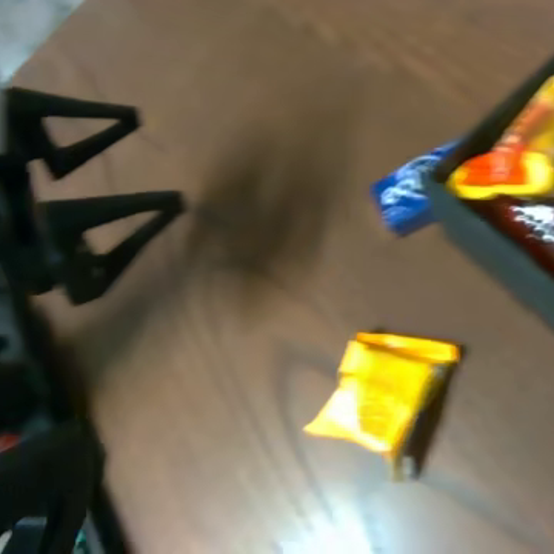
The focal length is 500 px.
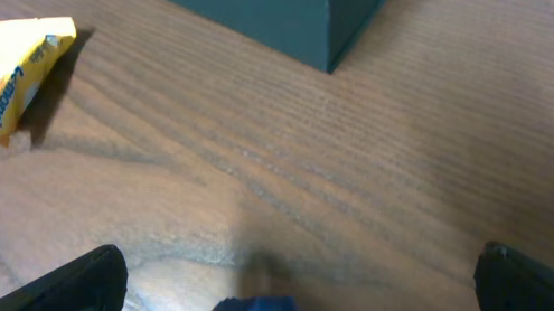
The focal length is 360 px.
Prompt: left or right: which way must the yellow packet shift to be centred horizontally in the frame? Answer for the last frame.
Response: Right.

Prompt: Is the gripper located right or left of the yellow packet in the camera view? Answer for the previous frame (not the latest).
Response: Left.

